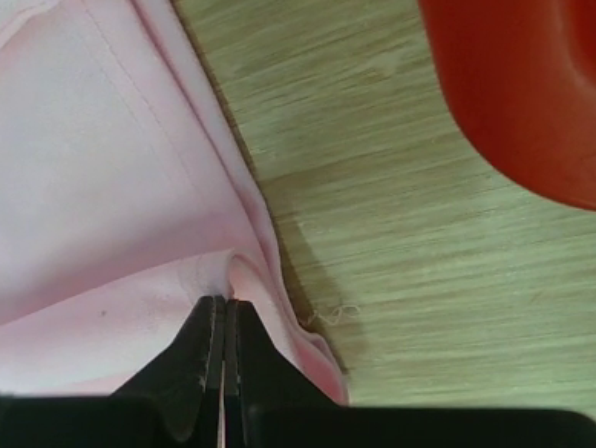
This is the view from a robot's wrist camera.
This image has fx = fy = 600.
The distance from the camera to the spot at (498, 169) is 6.8 cm.
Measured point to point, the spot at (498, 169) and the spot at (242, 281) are 11.3 cm apart.
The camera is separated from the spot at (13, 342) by 21.8 cm.
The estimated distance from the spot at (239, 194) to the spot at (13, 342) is 11.8 cm.
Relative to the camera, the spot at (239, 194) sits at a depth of 16.9 cm.
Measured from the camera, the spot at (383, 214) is 16.3 cm away.
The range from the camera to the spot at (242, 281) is 17.2 cm.
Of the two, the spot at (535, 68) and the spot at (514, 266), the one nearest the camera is the spot at (535, 68).
